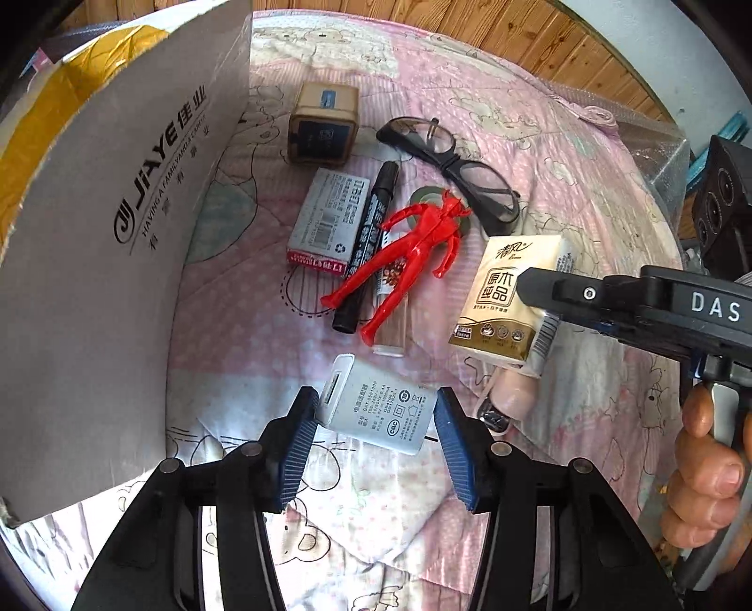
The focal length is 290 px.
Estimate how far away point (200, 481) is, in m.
0.06
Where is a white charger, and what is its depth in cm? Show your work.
Pixel: (376, 406)
Edge pixels: (362, 441), (389, 371)
Size in the image = √((389 - 362)² + (441 - 371)²) = 75 px
Real size ≈ 2.9 cm
Depth = focal length · real size / size in the image = 290 · 2.9 / 75 = 11.2 cm
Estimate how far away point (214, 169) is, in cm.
16.9
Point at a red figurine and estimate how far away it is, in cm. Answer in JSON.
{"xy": [403, 254], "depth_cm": 16.9}
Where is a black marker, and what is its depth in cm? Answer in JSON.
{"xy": [369, 248], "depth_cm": 17.0}
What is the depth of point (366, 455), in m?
0.15
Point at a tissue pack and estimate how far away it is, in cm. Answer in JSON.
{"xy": [505, 301], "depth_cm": 13.4}
